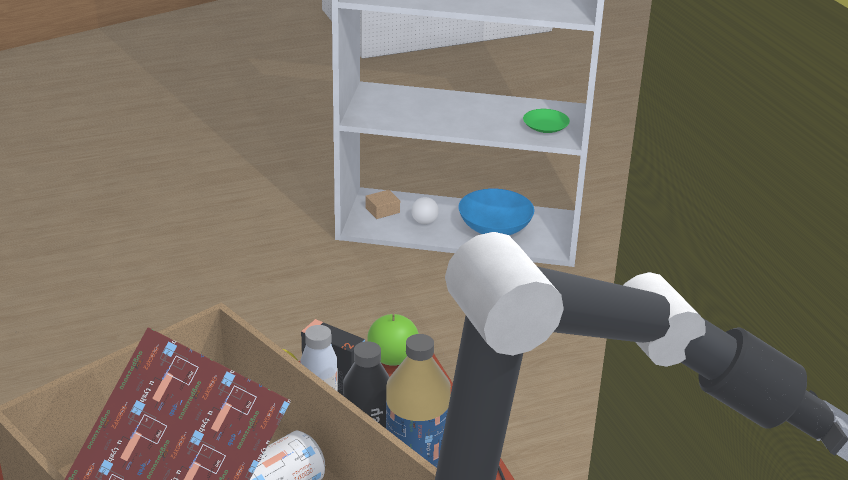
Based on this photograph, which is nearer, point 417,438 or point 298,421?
point 417,438

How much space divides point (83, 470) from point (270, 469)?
0.209m

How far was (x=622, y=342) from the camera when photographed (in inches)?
70.54

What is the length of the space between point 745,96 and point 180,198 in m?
2.052

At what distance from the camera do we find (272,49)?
3963 mm

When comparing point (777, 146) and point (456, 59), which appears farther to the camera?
point (456, 59)

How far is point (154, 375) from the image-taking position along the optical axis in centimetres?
127.0

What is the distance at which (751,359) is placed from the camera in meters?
1.100

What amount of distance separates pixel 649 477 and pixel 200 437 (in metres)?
0.764

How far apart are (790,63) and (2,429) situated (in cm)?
91.2

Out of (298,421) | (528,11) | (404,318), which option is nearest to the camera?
(298,421)

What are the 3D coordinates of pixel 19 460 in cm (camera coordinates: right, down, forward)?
(-42.6, 23.2, 133.4)

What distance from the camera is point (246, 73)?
3.816 meters

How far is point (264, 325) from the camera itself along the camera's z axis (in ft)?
9.114

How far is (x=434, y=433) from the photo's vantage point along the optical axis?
4.513 ft

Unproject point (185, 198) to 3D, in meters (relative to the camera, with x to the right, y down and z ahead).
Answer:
(-0.604, -0.105, 3.210)

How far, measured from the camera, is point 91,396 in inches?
56.38
